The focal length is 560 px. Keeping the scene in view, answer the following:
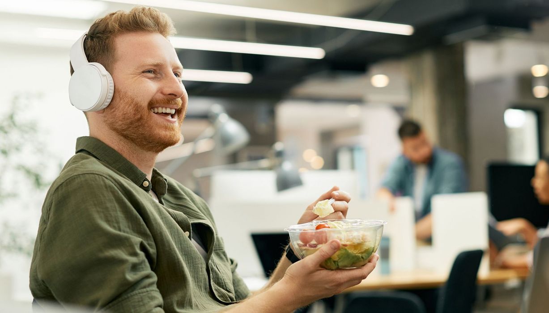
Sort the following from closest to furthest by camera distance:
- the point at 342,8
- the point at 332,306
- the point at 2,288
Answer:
1. the point at 2,288
2. the point at 332,306
3. the point at 342,8

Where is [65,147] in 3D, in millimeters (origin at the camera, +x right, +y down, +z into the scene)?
(-1672, -70, 4484)

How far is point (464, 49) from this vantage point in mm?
6414

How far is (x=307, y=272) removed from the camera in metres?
1.01

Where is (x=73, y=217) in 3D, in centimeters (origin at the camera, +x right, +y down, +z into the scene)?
(-35, 11, 97)

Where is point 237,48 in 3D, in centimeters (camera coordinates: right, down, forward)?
(-40, -118, 609)

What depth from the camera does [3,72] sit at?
15.6 feet

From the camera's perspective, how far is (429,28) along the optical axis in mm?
5844

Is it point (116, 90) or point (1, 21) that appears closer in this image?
point (116, 90)

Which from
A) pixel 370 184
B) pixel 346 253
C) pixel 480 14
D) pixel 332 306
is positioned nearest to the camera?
pixel 346 253

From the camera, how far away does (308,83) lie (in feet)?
29.9

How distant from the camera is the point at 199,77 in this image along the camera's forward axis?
25.5 ft

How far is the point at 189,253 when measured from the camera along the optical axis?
3.82ft

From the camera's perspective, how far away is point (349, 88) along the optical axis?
946 cm

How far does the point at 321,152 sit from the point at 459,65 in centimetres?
552

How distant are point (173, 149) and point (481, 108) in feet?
16.5

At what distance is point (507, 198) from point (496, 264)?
0.84m

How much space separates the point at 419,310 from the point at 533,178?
2.26 metres

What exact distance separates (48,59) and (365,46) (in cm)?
360

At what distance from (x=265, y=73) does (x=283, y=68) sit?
14.1 inches

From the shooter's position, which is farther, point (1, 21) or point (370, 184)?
point (370, 184)

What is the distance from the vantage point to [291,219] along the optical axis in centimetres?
304

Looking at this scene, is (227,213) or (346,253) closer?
(346,253)
